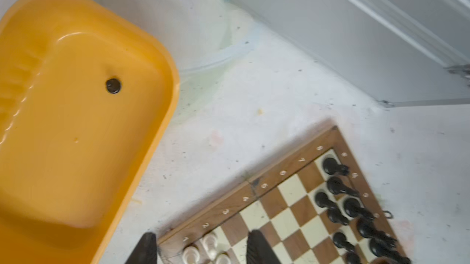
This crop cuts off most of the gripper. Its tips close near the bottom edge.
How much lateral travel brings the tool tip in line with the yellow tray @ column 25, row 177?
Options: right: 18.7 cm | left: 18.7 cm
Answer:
left: 18.7 cm
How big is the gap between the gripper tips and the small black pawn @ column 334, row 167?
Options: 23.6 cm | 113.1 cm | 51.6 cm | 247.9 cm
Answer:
23.6 cm
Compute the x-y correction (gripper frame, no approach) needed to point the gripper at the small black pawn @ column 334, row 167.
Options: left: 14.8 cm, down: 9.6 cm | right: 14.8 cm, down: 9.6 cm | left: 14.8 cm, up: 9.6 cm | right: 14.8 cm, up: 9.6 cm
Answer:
right: 14.8 cm, down: 9.6 cm
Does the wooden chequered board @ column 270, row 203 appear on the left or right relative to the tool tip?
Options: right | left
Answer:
right
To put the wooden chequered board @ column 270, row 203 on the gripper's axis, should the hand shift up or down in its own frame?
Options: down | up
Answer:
down
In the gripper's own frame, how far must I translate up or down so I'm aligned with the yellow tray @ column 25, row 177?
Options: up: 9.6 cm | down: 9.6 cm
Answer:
down: 9.6 cm
